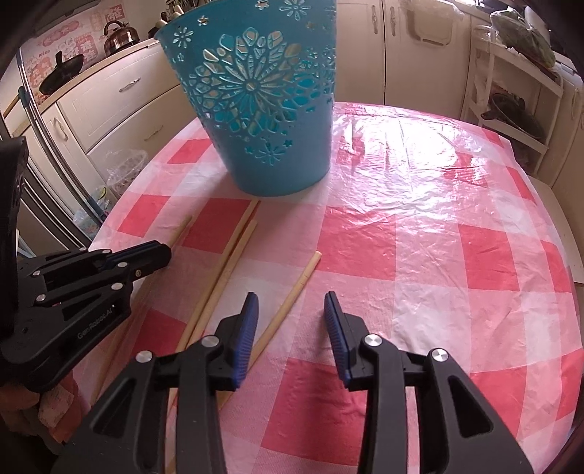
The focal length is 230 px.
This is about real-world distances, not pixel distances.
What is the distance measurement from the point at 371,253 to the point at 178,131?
139.9 cm

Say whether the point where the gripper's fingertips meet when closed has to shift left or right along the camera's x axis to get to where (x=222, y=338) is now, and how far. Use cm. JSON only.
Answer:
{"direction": "left", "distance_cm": 2.9}

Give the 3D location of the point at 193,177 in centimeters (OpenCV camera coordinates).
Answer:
(-11.0, -7.4, 22.6)

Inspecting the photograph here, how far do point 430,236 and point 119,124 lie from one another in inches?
49.82

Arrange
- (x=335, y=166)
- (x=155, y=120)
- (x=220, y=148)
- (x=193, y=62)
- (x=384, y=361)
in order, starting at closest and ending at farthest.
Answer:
(x=384, y=361) < (x=193, y=62) < (x=220, y=148) < (x=335, y=166) < (x=155, y=120)

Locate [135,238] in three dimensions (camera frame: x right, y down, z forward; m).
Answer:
(-0.158, -0.006, 0.186)

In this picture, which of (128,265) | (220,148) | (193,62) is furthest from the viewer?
(220,148)

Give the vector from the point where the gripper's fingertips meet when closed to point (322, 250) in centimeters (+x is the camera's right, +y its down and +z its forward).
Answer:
(1.9, -3.2, 2.2)

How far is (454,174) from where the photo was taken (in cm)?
17.4

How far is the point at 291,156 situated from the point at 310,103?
0.042m

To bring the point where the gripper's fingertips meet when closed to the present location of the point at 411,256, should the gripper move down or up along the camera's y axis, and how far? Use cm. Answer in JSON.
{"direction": "up", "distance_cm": 2.8}

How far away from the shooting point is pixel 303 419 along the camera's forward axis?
0.091 m

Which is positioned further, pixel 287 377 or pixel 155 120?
pixel 155 120

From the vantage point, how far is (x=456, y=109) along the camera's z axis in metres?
0.655

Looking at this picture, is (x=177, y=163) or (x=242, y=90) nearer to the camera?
(x=242, y=90)

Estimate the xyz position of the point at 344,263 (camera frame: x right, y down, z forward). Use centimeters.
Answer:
(3.4, 1.2, 14.3)

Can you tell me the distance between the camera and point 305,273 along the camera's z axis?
0.467ft

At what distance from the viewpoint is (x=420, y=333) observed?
107mm

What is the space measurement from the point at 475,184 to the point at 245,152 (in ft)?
0.715

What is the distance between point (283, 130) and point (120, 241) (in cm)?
19.7

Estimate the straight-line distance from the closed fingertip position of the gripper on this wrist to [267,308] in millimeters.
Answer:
17

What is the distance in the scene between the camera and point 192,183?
8.64 inches

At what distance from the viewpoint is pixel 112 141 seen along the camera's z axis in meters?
0.732

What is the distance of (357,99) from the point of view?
85.9 centimetres

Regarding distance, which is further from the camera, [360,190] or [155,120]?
[155,120]

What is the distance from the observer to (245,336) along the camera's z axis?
85 mm

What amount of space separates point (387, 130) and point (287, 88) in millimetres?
174
